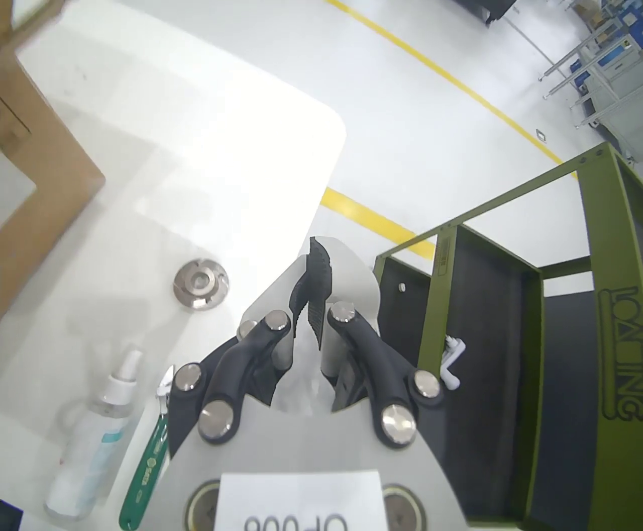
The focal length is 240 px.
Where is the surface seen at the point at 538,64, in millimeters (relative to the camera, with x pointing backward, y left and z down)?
(-2378, -2622, -2221)

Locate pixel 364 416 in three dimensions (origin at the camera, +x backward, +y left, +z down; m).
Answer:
(-0.060, -0.014, 0.040)

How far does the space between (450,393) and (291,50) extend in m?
1.660

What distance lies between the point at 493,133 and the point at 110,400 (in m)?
2.294

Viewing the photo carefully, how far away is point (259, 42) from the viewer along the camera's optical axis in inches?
47.29

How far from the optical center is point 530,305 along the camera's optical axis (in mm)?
658

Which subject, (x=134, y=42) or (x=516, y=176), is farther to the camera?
(x=516, y=176)

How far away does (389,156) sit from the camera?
4.093 feet

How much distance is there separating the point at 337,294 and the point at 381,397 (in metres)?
0.043

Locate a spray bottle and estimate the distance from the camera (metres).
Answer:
(96, 443), 0.182 metres

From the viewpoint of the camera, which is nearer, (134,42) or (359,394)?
(359,394)

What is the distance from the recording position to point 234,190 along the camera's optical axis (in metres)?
0.309

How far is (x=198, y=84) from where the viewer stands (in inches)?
13.20

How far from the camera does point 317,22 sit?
1374mm

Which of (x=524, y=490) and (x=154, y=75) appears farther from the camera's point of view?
(x=524, y=490)

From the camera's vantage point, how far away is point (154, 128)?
302 millimetres

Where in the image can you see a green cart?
[502,352]

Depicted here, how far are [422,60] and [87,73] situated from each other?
80.91 inches

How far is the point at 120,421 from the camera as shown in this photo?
0.646 ft
